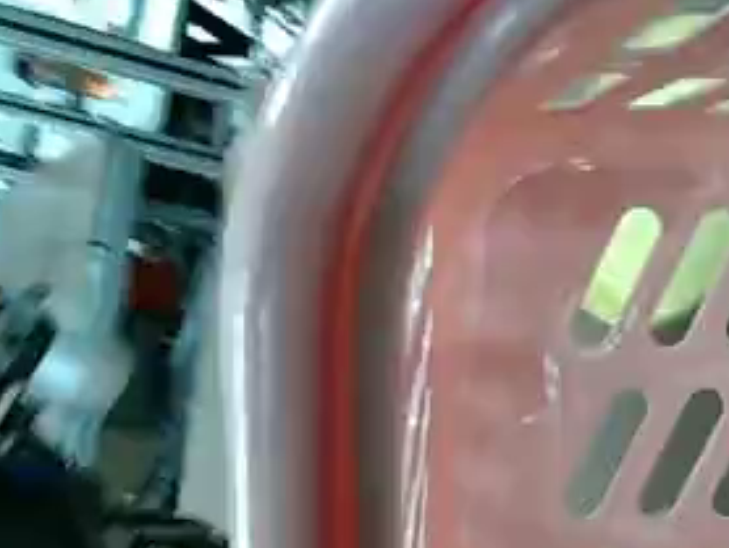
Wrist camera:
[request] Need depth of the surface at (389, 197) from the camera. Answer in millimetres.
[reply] Roughly 80mm.
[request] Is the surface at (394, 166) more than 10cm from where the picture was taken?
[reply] No.
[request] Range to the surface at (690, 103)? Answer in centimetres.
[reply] It's 20.5cm away.
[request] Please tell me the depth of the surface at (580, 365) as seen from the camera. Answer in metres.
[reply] Looks like 0.217m.
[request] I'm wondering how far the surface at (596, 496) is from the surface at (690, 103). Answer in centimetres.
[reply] About 8.7cm.
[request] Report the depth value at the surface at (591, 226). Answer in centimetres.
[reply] Its depth is about 21.5cm.
